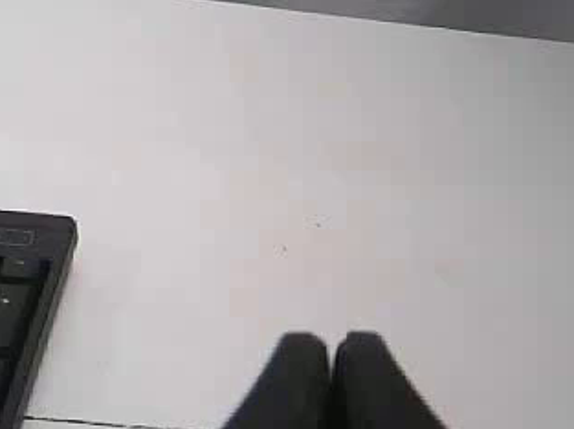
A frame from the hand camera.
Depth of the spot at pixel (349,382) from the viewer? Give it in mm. 100 mm.
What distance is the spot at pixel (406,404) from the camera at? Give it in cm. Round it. 9 cm.
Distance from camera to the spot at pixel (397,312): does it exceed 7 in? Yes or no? Yes.
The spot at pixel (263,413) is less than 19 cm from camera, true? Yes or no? Yes.
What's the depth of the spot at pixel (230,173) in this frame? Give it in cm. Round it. 48 cm.
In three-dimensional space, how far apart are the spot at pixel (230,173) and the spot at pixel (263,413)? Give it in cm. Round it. 39 cm.
